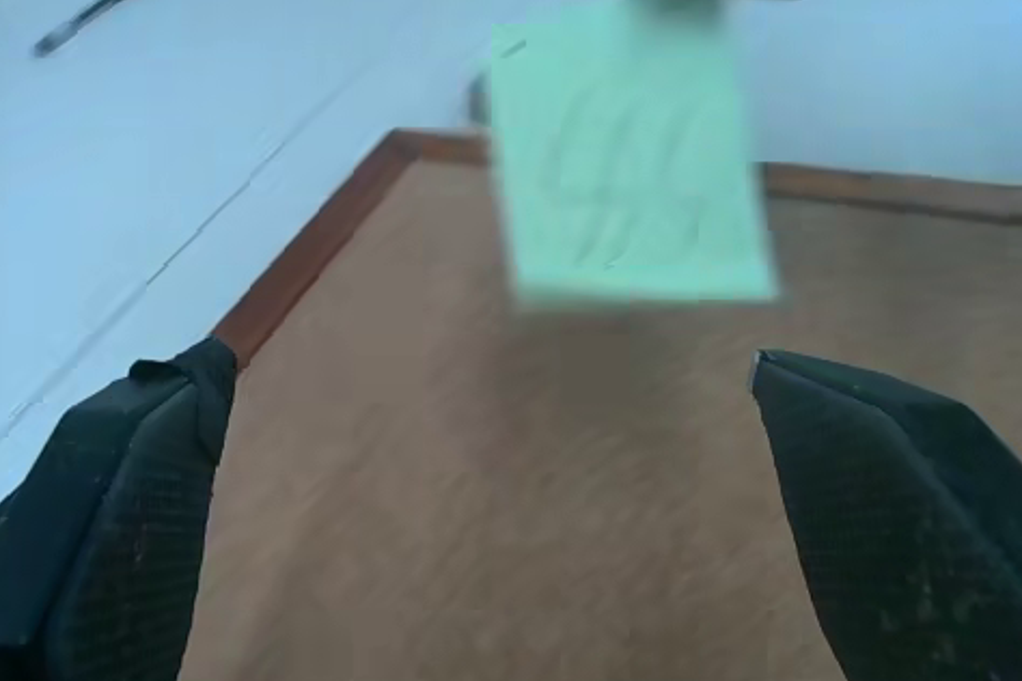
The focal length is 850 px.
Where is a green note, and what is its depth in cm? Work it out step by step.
Pixel: (630, 197)
Endpoints: (599, 6), (648, 297)
Size in the image = √((648 - 599)² + (297 - 6)²) = 295 px
Real size ≈ 6.2 cm
Depth = focal length · real size / size in the image = 850 · 6.2 / 295 = 17.9 cm
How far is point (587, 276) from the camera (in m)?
0.176
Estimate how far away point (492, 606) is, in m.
0.178
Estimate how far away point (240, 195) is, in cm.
34.5
